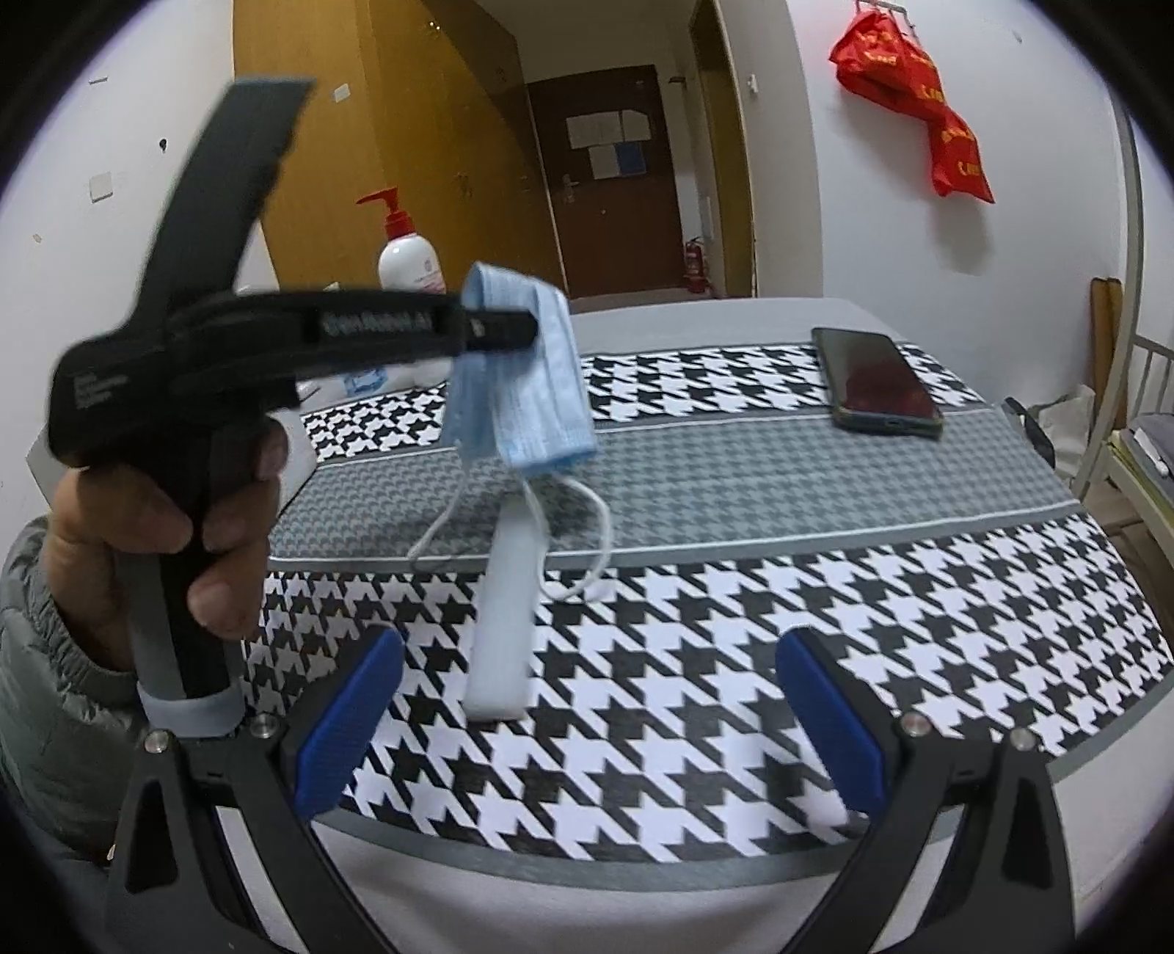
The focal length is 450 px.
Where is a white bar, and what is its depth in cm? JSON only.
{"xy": [503, 632], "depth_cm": 15.4}
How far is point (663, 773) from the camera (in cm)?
11.6
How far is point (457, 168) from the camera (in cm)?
154.0
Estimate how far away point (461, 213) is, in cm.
163.0
